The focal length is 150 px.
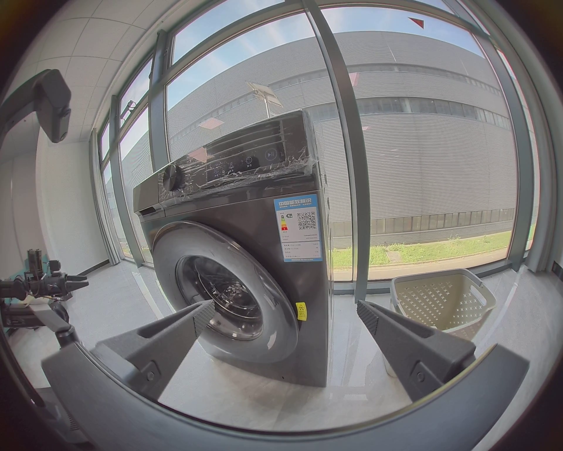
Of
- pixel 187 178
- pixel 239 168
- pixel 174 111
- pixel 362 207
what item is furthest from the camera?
pixel 174 111

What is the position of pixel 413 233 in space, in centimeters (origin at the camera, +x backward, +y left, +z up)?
(-69.8, -74.0, -4.6)

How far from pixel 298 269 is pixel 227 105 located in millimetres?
1104

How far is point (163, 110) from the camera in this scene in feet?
3.152

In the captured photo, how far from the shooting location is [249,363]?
18.23 inches

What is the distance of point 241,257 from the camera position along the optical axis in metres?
0.278

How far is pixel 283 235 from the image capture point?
0.807 ft

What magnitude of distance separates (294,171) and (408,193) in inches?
31.05

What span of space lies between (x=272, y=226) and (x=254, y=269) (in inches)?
3.71

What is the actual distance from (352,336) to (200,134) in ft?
5.181

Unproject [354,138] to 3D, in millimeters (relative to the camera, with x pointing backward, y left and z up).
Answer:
(-583, -318, 386)

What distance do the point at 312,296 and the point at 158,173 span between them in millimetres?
457

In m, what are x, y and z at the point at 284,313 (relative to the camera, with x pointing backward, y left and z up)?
(-0.299, -0.005, -0.188)

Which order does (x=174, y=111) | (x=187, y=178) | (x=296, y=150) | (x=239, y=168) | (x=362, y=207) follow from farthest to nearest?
(x=174, y=111)
(x=362, y=207)
(x=187, y=178)
(x=239, y=168)
(x=296, y=150)

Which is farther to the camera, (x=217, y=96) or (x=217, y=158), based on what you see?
(x=217, y=96)

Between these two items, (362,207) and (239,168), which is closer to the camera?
(239,168)

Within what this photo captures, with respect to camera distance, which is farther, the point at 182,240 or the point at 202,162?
the point at 182,240

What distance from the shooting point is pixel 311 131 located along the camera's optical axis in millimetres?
197

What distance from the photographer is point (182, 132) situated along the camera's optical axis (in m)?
0.988

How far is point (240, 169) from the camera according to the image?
22.6 cm

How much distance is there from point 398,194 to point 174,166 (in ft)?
3.029

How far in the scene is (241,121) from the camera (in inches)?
32.56

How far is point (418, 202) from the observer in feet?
2.116
